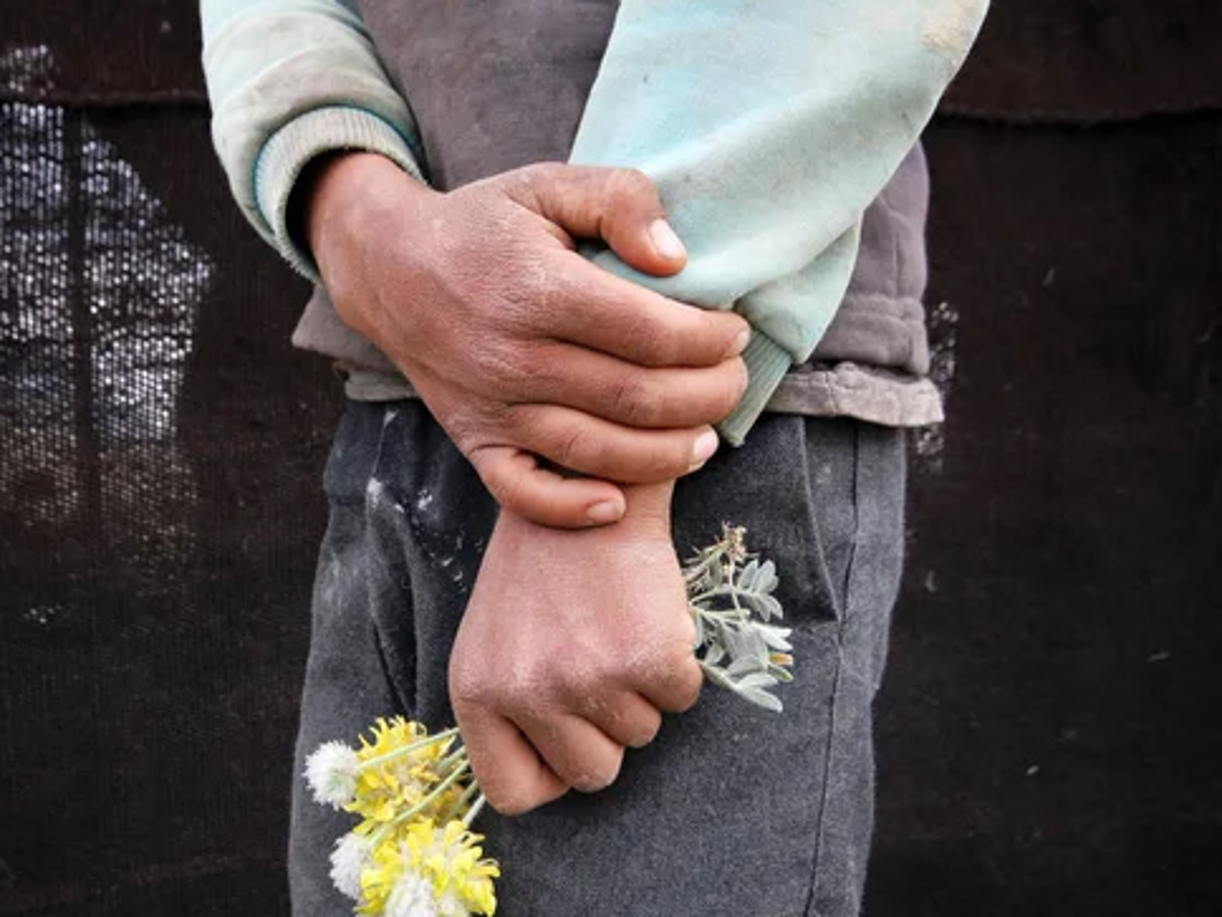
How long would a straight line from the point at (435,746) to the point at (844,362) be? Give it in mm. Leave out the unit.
173

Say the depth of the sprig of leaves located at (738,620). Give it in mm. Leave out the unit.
621

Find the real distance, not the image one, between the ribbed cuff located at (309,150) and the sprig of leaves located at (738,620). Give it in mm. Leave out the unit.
195

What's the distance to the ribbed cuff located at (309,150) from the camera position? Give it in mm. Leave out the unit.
651

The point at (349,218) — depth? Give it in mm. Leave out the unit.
641

